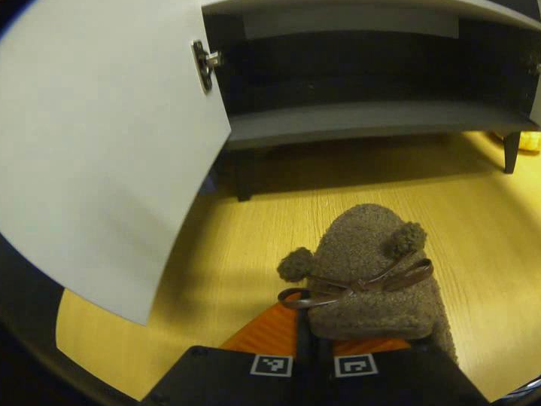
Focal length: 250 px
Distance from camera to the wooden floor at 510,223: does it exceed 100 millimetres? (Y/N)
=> Y
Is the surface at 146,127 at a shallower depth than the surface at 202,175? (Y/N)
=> Y
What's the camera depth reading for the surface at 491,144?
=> Around 316 millimetres
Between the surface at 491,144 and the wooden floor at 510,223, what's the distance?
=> Around 233 millimetres
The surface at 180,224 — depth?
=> Around 179 millimetres
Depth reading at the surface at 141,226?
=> Around 137 millimetres
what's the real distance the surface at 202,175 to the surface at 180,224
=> Around 59 millimetres
